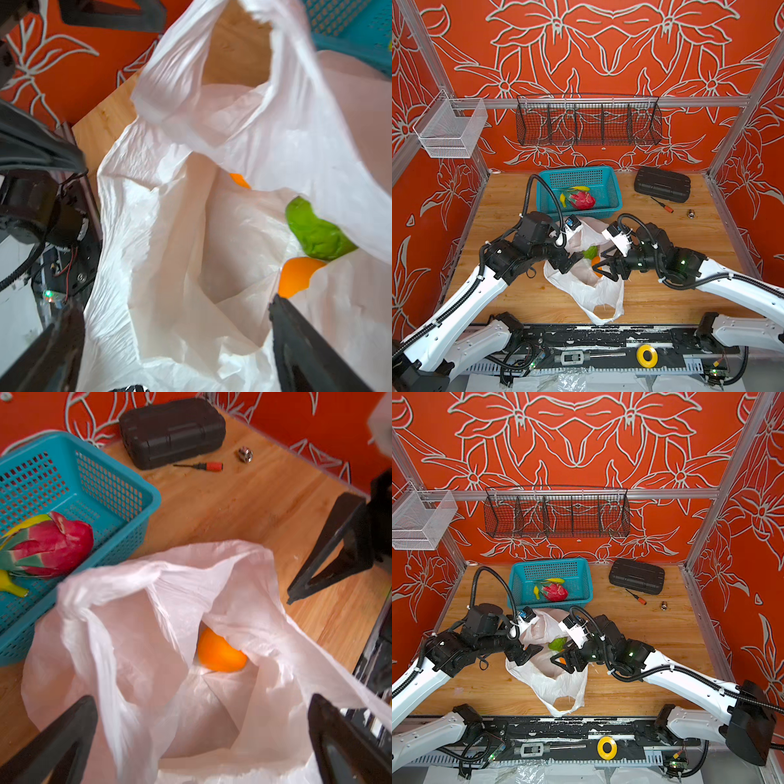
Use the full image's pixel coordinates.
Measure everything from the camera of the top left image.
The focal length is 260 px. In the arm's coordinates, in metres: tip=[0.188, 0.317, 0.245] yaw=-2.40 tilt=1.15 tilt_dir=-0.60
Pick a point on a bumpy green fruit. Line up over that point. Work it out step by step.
Bumpy green fruit: at (316, 234)
Going straight down, the gripper lands at: (276, 346)
Gap right in the image ~ 0.062 m
Gap up in the image ~ 0.078 m
Image right, in the arm's axes = (cos(yaw), sin(yaw)) = (cos(-2.40), sin(-2.40)) = (-0.737, -0.675)
Image up, in the arm's axes = (-sin(yaw), cos(yaw)) = (0.675, -0.737)
Move = gap right * image right + gap up * image up = 0.062 * (-0.737, -0.675) + 0.078 * (0.675, -0.737) = (0.007, -0.099) m
New position = tip + move = (0.188, 0.317) + (0.007, -0.099) = (0.195, 0.218) m
Distance to move = sqrt(0.007**2 + (-0.099)**2) = 0.099 m
Already lined up (within 0.02 m)? 0.099 >= 0.02, so no
